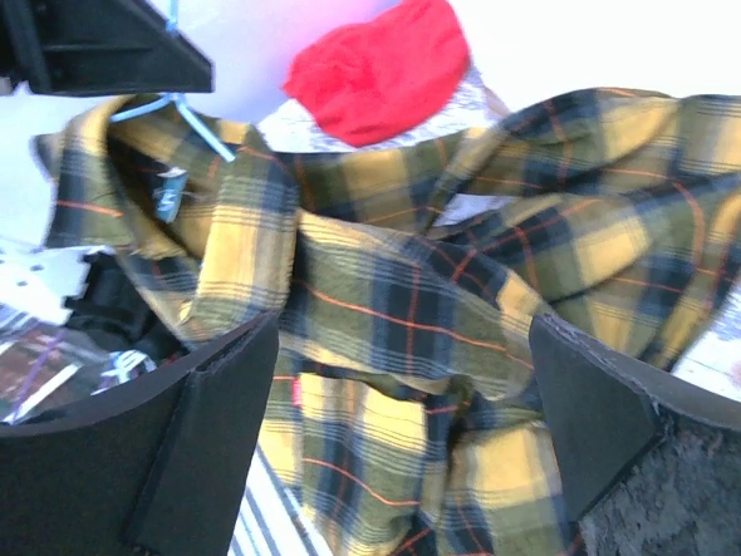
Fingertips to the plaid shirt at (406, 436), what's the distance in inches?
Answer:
8.7 in
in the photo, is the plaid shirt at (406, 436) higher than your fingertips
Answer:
no
